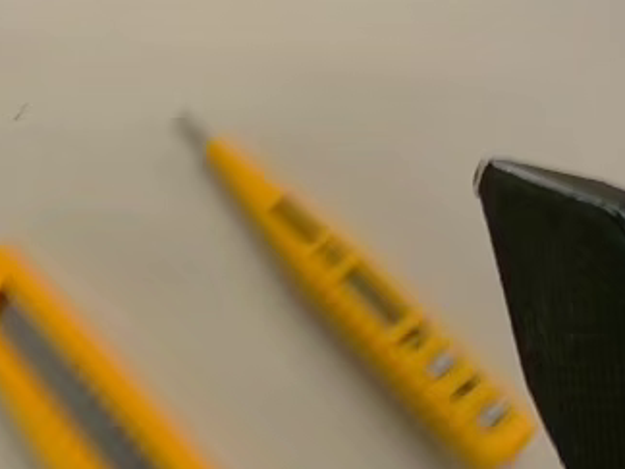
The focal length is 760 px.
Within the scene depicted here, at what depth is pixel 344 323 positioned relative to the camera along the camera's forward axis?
0.647 ft

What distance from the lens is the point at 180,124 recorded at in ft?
0.793

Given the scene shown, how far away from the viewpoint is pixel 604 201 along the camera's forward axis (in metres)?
0.077

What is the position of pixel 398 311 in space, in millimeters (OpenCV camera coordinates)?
(20, 19, 193)

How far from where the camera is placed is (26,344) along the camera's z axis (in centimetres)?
20.3

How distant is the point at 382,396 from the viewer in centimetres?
19.0

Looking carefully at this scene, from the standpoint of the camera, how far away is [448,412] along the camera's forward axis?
17.4cm

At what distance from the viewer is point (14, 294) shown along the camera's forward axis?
21.3 cm

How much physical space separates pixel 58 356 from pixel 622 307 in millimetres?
160

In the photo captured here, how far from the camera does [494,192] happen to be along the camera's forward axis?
101 millimetres

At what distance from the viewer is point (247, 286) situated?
0.686 feet

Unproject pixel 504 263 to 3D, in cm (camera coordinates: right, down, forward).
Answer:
(2.4, 0.4, 9.9)

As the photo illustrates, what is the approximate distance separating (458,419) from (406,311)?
0.030 meters

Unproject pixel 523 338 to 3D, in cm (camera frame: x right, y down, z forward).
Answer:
(2.5, 1.2, 9.5)
